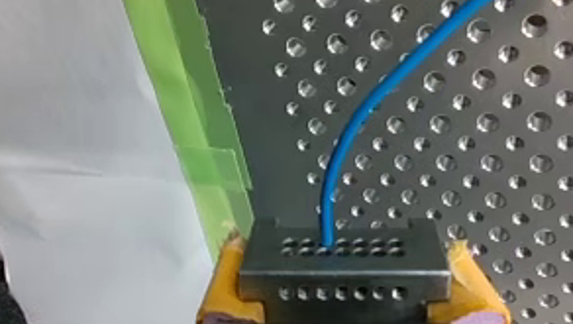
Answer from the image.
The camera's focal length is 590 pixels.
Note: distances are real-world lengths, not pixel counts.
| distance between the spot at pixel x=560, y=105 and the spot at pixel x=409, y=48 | 64 millimeters. |
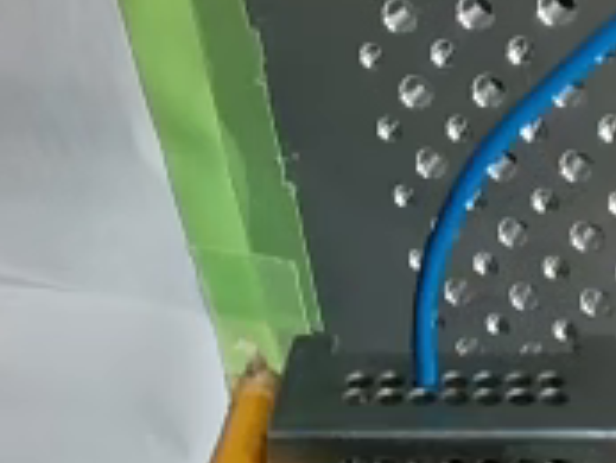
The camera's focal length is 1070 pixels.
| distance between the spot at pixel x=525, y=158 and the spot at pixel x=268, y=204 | 84 millimeters. |
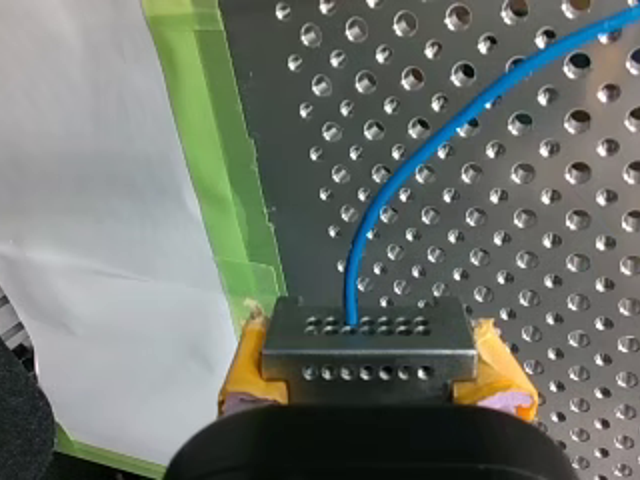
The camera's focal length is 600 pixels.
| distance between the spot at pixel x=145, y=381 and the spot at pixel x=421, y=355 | 389 millimeters. |
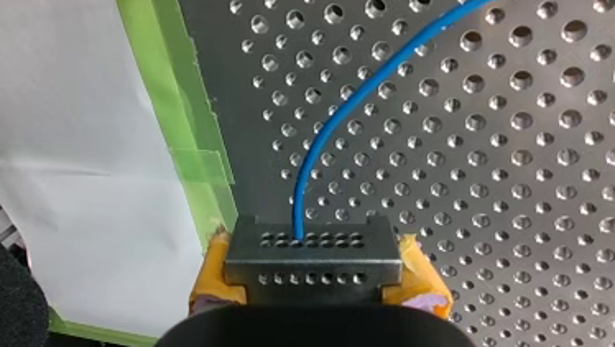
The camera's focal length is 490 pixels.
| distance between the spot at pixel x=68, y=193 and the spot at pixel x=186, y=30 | 215 millimeters. |
